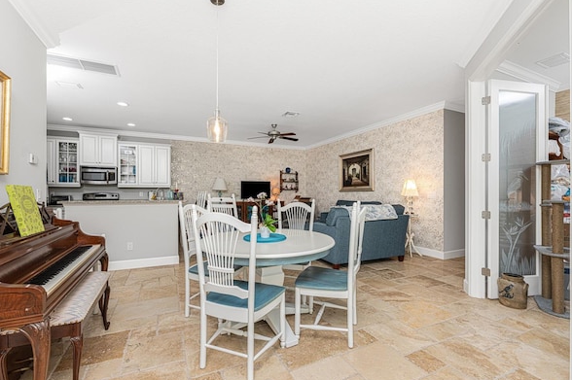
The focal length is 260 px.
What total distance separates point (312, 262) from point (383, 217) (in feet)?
4.36

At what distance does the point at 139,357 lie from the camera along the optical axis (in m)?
1.77

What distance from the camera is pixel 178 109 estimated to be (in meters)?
4.79

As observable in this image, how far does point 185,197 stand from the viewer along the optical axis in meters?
6.87

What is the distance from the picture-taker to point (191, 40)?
2616mm

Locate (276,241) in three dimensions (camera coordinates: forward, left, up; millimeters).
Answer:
(2168, 80, -430)

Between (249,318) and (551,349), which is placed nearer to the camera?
(249,318)

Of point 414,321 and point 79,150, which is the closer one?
point 414,321

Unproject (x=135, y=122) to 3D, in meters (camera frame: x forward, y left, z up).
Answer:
(5.68, 3.28, 1.45)

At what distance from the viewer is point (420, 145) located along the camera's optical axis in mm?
4887

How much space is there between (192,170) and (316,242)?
5.64 m

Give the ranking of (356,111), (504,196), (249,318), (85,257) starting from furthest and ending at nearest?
(356,111) → (504,196) → (85,257) → (249,318)

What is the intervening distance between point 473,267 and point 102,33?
14.6ft

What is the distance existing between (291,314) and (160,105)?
4091 millimetres

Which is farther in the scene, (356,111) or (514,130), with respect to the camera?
(356,111)

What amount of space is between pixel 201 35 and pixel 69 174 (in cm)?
514

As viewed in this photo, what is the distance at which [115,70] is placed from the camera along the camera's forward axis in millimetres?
3262

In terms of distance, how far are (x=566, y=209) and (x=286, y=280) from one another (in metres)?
3.07

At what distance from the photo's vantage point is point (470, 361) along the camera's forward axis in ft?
5.77

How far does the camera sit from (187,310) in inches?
93.7

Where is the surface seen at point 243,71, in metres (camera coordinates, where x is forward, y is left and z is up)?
(3.31, 0.53, 1.48)

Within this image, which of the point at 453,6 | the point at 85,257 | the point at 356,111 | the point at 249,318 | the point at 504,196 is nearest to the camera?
the point at 249,318

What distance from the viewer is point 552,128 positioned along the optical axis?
306 cm
